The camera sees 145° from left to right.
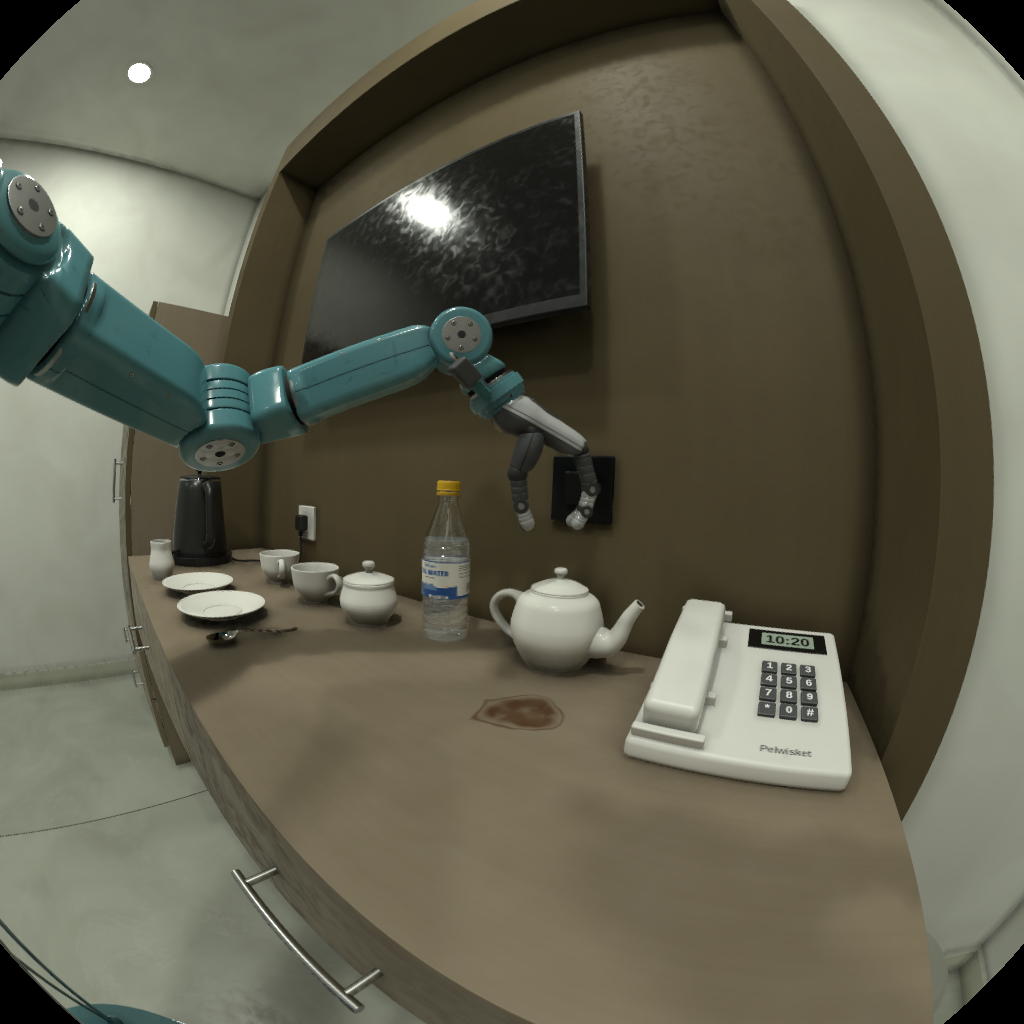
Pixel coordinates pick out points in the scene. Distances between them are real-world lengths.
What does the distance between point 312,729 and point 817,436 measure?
23.58 inches

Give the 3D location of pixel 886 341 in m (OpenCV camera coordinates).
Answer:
(0.388, -0.176, 0.262)

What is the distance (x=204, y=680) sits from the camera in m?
0.308

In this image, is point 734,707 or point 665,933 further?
point 734,707

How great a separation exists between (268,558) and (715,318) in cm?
86.0

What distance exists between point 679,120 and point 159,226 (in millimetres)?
2396

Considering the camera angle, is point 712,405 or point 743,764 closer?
point 743,764

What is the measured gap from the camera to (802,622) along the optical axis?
382mm

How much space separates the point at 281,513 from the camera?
103.0 centimetres

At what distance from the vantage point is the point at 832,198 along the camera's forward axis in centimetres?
29.8

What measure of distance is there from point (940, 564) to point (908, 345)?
193 mm

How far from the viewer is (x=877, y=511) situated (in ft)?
1.070

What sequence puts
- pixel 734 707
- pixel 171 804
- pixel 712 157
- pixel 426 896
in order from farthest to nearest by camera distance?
pixel 171 804
pixel 712 157
pixel 734 707
pixel 426 896

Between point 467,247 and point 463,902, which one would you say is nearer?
point 463,902

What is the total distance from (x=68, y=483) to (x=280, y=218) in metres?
1.507

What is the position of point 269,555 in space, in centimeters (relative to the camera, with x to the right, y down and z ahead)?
(-52.0, 9.3, 75.5)

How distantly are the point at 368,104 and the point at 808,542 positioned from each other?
1477mm

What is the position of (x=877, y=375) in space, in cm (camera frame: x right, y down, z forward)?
(41.4, -15.4, 30.5)

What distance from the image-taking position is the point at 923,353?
0.186 m

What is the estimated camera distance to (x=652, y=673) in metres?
0.435

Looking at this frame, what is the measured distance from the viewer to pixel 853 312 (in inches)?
12.92

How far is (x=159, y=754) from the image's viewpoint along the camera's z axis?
85.8 cm

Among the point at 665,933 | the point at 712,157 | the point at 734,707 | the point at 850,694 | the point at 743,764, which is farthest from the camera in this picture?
the point at 712,157
